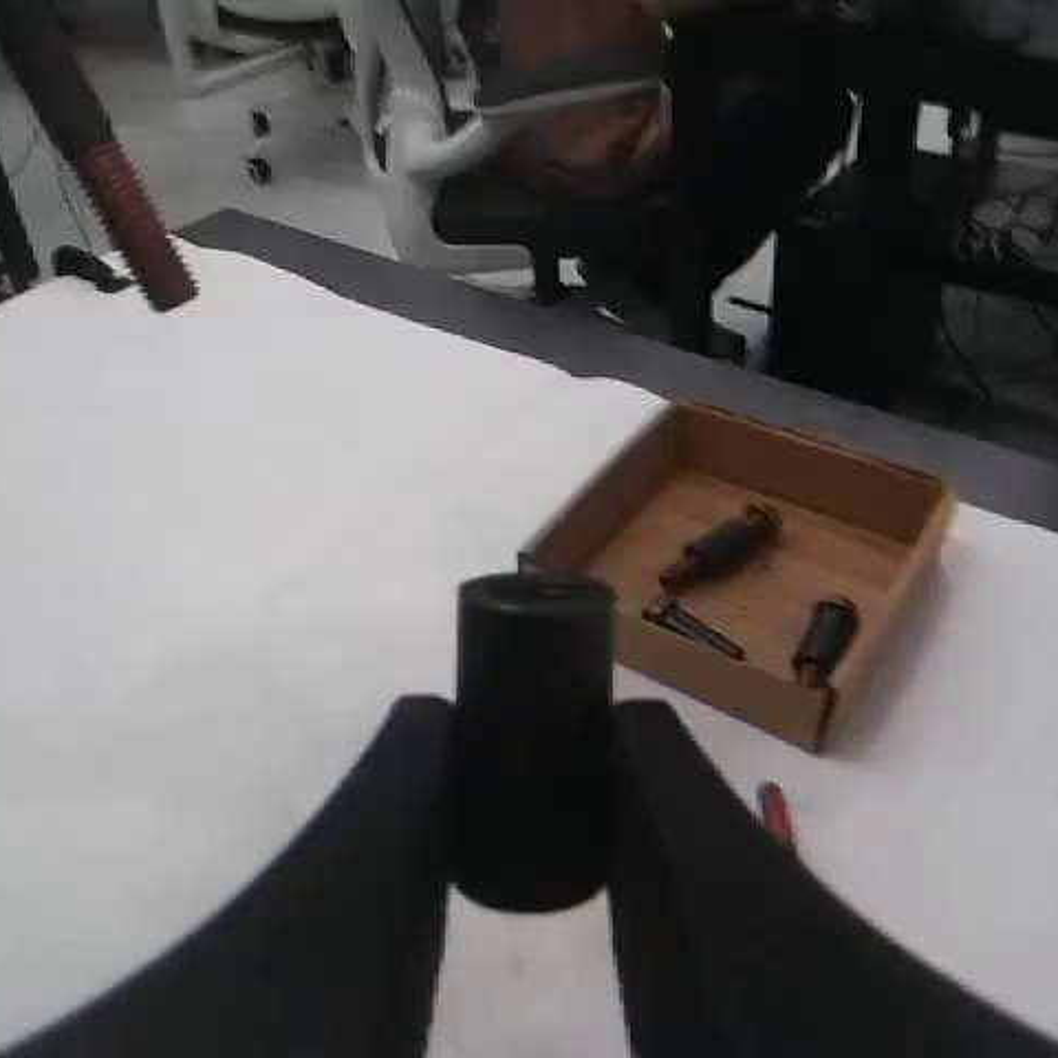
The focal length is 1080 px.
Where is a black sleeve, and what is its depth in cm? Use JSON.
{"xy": [532, 730], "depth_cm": 11.3}
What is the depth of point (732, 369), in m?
0.699
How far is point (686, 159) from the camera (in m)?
1.492
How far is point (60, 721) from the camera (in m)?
0.482
